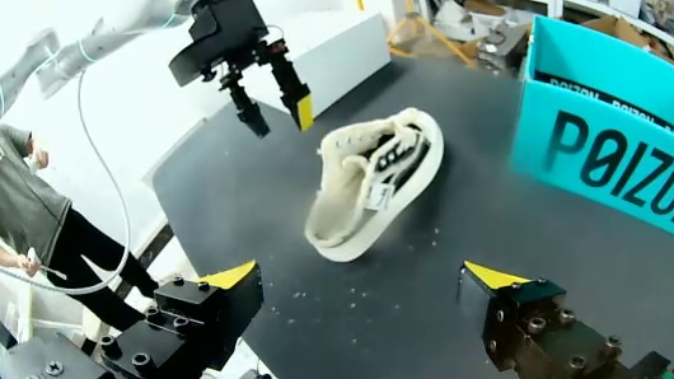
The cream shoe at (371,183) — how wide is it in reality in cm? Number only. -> 13.4
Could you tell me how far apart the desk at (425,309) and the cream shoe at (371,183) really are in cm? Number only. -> 16.1
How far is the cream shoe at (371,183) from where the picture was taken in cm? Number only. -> 32.1
